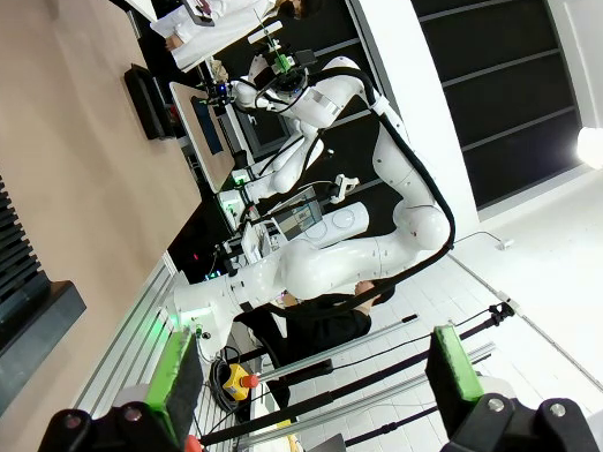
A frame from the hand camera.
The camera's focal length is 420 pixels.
### Camera distance of the spot at (458, 176) in m? Round it.
5.2 metres

### Camera distance of the spot at (185, 315) in m? Round it.
1.0 metres

### Camera distance of the spot at (5, 175) in m? Round it.
0.3 metres

### Camera distance of the spot at (369, 12) in m? Round it.
4.5 metres

